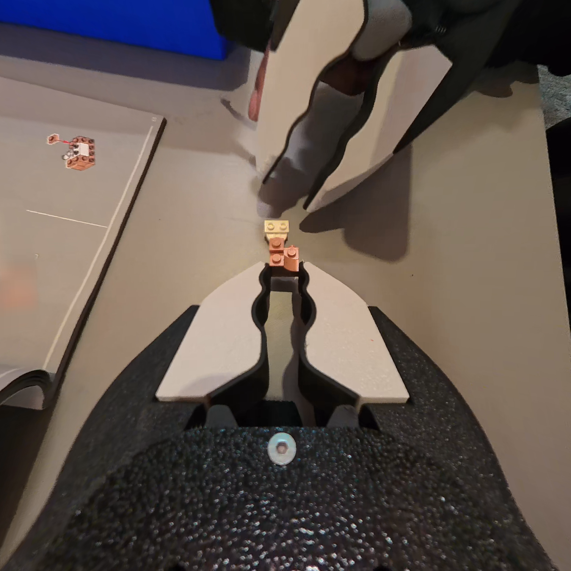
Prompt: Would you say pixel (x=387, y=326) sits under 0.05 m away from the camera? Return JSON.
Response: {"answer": false}

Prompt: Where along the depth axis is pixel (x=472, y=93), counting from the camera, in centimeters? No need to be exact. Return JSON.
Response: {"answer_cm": 23}

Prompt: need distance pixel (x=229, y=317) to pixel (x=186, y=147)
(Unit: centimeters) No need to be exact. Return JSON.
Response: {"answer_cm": 15}

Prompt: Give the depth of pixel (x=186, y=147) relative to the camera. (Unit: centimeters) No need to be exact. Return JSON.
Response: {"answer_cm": 18}

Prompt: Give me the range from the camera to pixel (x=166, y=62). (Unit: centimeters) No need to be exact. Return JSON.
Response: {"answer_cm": 19}

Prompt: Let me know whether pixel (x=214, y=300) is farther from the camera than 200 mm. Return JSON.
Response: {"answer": false}

